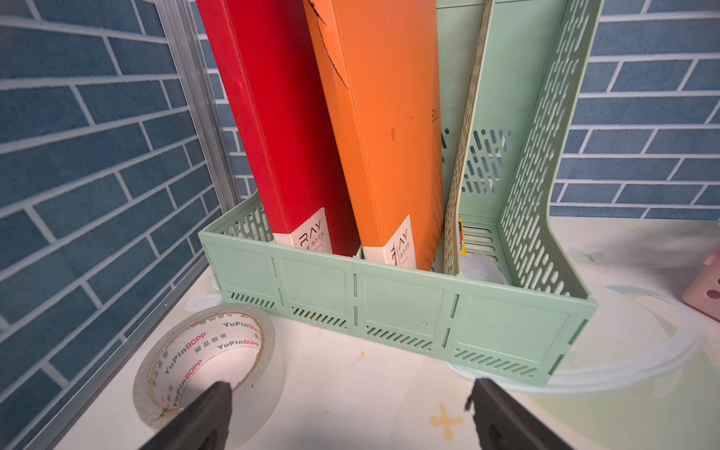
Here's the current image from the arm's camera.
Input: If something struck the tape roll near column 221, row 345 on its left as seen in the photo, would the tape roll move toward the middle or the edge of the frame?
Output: the middle
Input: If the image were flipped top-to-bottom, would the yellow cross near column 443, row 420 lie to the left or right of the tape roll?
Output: right
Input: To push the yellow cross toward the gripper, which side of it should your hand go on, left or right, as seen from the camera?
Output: right
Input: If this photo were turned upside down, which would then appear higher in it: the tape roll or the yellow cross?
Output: the yellow cross
